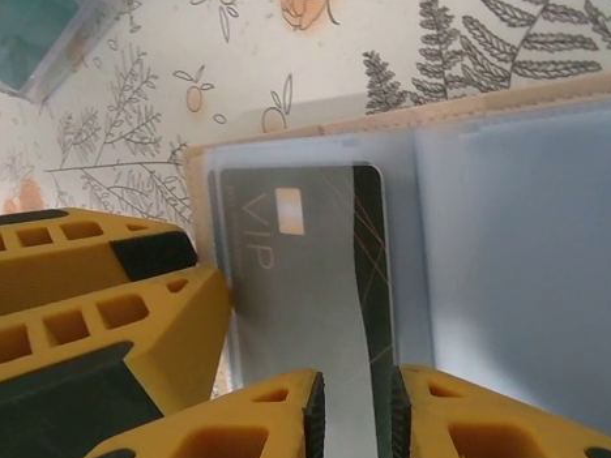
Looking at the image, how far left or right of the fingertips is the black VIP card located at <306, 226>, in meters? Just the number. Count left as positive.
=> +0.012
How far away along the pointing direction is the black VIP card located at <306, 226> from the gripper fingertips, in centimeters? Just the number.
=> 3.5
